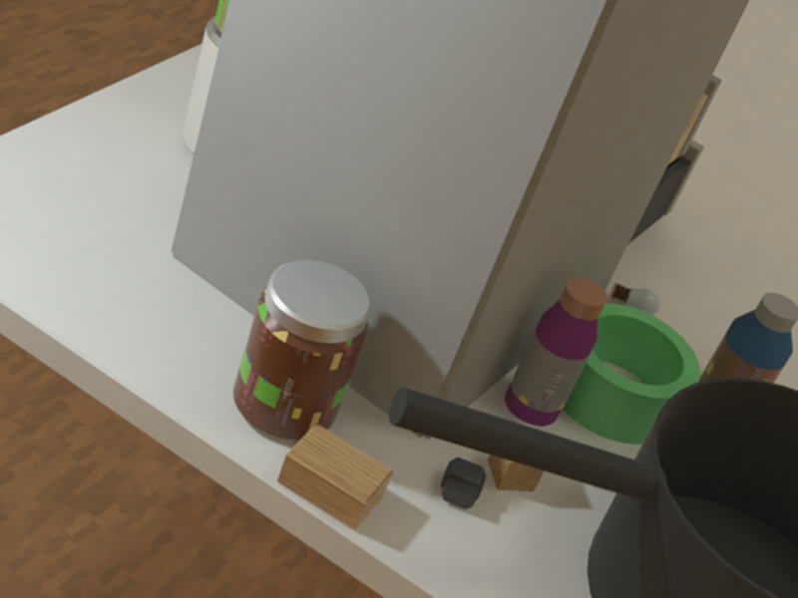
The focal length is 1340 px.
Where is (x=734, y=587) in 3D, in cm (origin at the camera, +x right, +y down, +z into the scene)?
(18.6, 16.0, 74.5)

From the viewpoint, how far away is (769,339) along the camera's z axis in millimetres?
986

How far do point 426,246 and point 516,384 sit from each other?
15.8 cm

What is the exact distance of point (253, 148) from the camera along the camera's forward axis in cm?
90.6

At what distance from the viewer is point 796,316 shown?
3.225ft

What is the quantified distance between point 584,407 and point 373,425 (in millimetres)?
162

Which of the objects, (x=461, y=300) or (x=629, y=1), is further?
(x=461, y=300)

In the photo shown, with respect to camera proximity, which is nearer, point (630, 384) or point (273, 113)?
point (273, 113)

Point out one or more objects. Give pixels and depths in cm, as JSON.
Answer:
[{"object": "jar", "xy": [301, 349], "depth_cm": 82.9}, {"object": "block", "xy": [334, 475], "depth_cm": 83.3}]

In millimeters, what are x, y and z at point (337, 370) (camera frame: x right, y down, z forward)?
(-39, 45, 848)

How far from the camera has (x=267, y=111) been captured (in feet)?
2.905

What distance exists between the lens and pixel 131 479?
5.705 feet

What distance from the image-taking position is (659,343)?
3.352 ft

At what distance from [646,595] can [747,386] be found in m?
0.170

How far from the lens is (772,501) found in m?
0.940

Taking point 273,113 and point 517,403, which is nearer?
point 273,113

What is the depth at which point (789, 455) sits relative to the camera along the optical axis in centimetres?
91.7

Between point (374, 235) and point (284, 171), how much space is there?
7.8 cm
